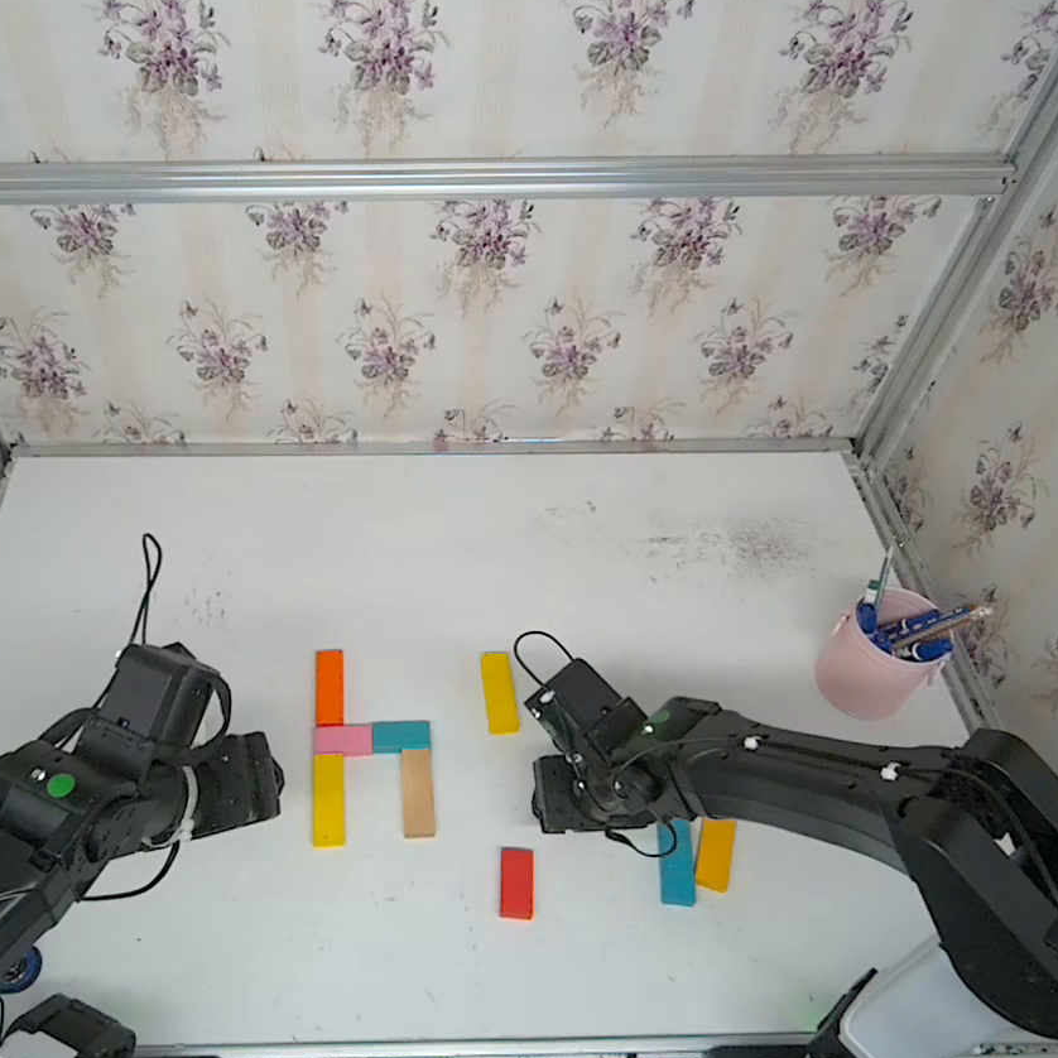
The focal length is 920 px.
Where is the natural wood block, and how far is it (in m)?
(419, 777), 0.925 m
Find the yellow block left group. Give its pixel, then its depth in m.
(330, 772), 0.933 m
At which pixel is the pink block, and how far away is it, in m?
(327, 736), 0.968 m
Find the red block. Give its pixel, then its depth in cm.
(515, 865), 86.9 cm
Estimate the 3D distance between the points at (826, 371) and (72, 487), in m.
1.002
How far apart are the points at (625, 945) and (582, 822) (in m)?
0.125
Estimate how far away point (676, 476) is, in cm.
121.8
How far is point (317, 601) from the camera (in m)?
1.077
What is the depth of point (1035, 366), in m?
0.987
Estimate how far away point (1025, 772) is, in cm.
48.4
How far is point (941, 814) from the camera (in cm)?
46.9
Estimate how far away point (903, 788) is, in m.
0.501
